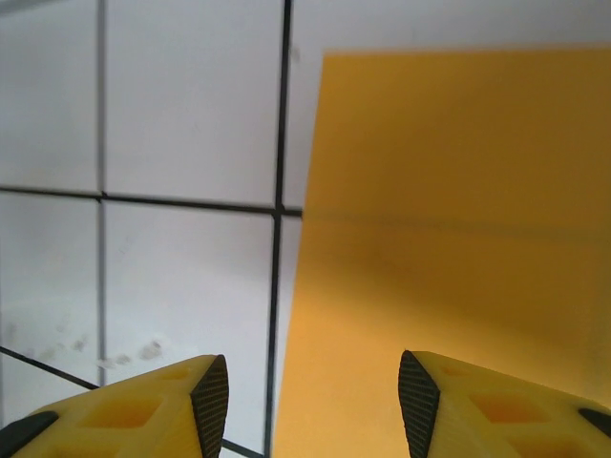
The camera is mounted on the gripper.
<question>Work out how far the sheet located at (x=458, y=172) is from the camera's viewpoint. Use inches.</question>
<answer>~4.4 inches</answer>
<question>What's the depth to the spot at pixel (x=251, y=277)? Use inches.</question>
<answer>~5.8 inches</answer>
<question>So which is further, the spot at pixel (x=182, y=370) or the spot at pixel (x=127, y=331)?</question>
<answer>the spot at pixel (x=127, y=331)</answer>
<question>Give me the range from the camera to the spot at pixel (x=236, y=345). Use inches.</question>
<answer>~6.0 inches</answer>
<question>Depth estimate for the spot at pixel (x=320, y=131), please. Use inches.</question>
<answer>~5.1 inches</answer>
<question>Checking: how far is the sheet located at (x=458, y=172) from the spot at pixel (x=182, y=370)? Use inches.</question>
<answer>~3.6 inches</answer>
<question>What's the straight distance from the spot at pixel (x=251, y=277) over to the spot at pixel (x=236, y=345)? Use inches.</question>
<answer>~1.2 inches</answer>
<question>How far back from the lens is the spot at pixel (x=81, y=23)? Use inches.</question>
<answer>~7.1 inches</answer>
